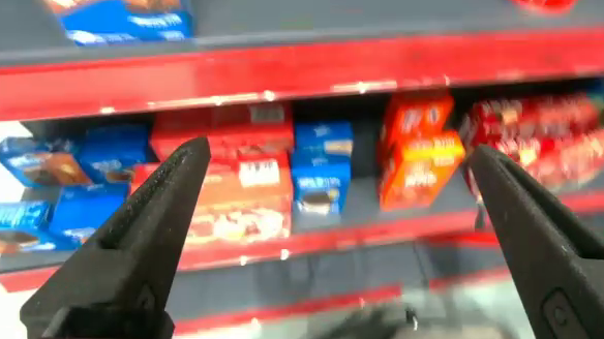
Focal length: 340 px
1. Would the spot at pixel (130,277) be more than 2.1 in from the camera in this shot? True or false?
True
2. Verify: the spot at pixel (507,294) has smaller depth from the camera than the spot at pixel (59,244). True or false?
False
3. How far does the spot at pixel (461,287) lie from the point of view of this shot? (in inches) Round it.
Looks like 40 in.
